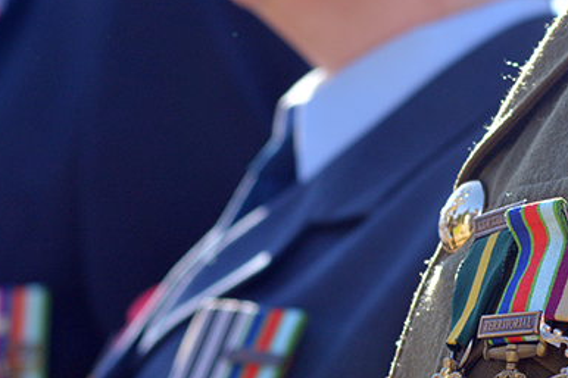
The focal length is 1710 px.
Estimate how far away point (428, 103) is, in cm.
89.4
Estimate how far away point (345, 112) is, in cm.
99.1
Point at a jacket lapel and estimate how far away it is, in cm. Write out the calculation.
Position in the image: (355, 166)
Edge pixels: (140, 343), (543, 25)
Apparent size = √((543 − 140)² + (343 − 25)²) = 513 px
Actual size ≈ 26.8 cm
Distance = focal length × actual size / apparent size = 1710 × 26.8 / 513 = 89.3 cm
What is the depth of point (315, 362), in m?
0.798
